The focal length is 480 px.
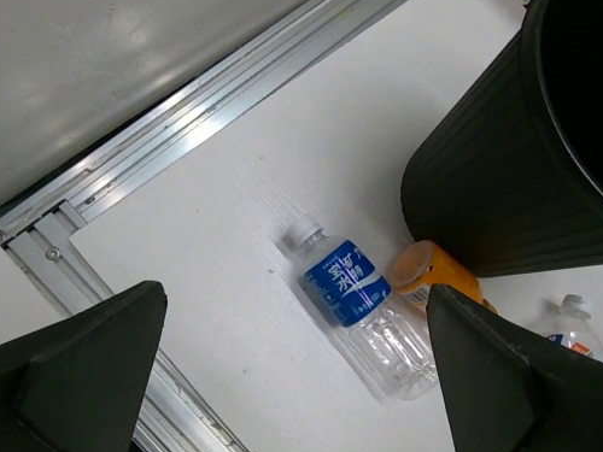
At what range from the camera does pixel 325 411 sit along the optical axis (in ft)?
1.55

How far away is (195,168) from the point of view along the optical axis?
0.51m

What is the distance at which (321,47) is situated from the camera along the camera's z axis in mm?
587

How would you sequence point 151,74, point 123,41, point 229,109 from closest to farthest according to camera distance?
1. point 123,41
2. point 151,74
3. point 229,109

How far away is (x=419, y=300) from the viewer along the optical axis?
46.9 centimetres

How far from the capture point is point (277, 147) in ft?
1.76

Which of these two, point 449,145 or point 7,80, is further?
point 449,145

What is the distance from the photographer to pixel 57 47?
369mm

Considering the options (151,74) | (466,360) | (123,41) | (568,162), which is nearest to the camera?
(466,360)

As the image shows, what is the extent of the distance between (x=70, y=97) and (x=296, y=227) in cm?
24.2

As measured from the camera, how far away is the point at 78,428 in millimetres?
97

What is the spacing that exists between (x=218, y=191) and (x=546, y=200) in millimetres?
319

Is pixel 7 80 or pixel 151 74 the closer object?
pixel 7 80

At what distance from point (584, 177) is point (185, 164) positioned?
1.228 feet

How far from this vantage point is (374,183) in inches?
21.60

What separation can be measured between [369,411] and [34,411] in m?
0.45

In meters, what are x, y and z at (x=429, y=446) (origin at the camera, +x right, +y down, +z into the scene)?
(0.135, 0.232, 0.486)

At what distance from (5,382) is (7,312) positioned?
0.42 m

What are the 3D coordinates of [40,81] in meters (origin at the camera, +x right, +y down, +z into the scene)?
(-0.211, -0.117, 0.387)

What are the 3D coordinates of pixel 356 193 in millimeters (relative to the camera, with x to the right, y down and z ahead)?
(63, -37, 541)

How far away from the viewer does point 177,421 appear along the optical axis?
44.7 cm

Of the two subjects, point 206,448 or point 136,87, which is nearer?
point 206,448

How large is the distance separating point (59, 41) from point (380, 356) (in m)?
0.41
